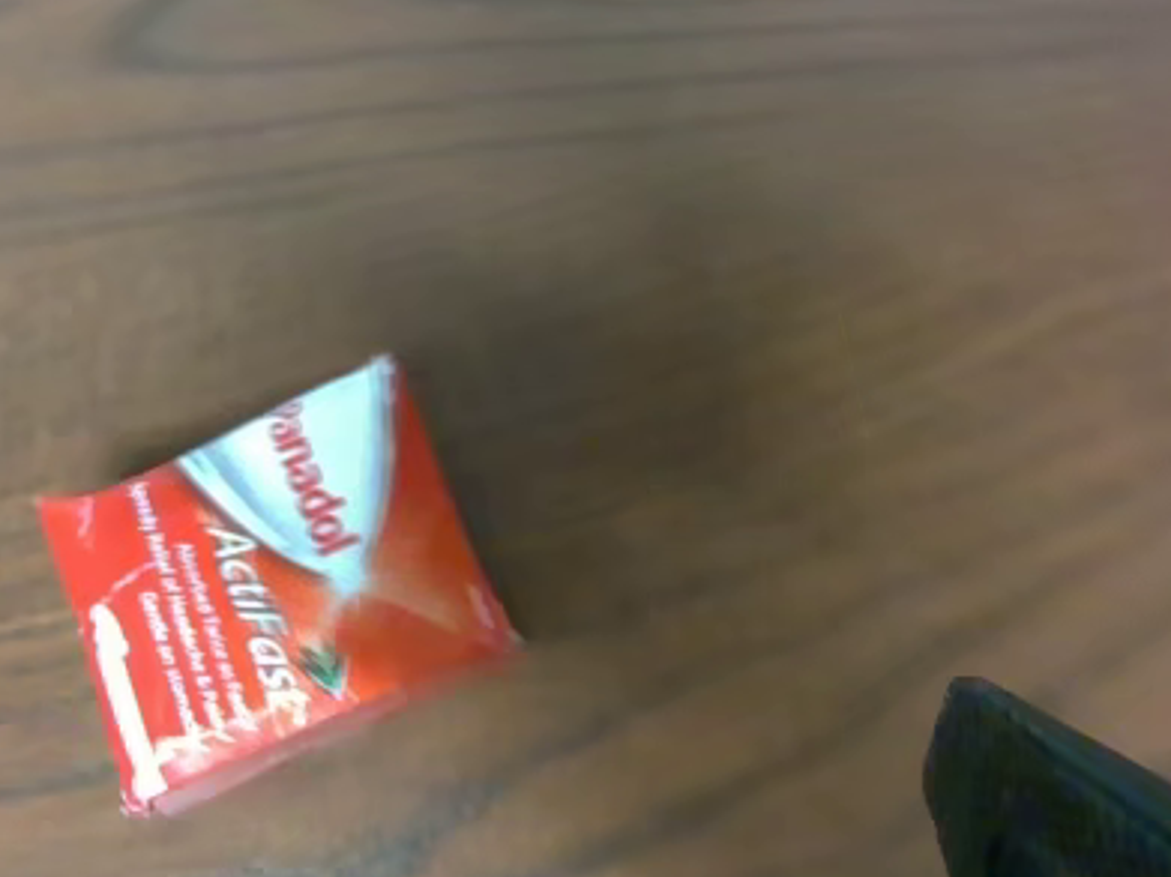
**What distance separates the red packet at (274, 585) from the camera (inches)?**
It's about 7.8 inches away.

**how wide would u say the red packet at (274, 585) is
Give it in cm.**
Something like 8.1 centimeters.

